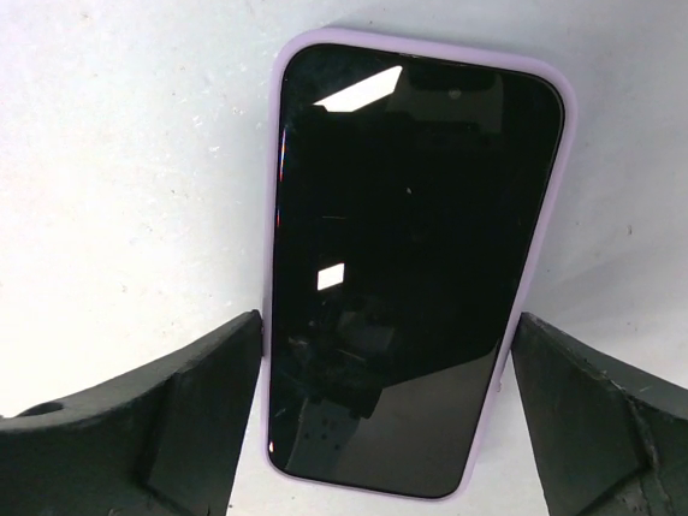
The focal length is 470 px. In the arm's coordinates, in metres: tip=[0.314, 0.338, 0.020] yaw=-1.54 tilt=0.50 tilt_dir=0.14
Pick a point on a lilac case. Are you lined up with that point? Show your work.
Lilac case: pixel (533, 261)
Where the gripper would land: (386, 319)
Offset right in the image ~ 0.043 m
Offset up in the image ~ 0.023 m
Image right, in the arm's axes = (cos(yaw), sin(yaw)) = (cos(-1.54), sin(-1.54)) = (0.031, -1.000)
Image up, in the arm's axes = (-sin(yaw), cos(yaw)) = (1.000, 0.031)
Move = offset right * image right + offset up * image up = 0.043 * (0.031, -1.000) + 0.023 * (1.000, 0.031) = (0.024, -0.042) m
New position = tip + move = (0.314, 0.338) + (0.024, -0.042) = (0.338, 0.296) m
Distance to move = sqrt(0.024**2 + (-0.042)**2) = 0.048 m
Lined up (within 0.02 m)? 0.048 >= 0.02, so no
